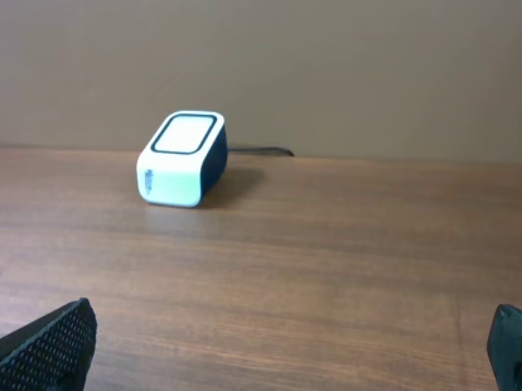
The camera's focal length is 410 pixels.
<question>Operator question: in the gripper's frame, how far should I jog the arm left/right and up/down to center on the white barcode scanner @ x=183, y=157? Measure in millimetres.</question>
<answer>left by 137 and down by 120</answer>
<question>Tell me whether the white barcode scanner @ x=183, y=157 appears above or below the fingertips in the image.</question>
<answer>above</answer>
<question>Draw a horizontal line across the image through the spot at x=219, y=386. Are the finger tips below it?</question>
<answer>no</answer>
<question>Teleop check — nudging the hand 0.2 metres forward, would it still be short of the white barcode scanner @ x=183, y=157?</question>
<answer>yes</answer>
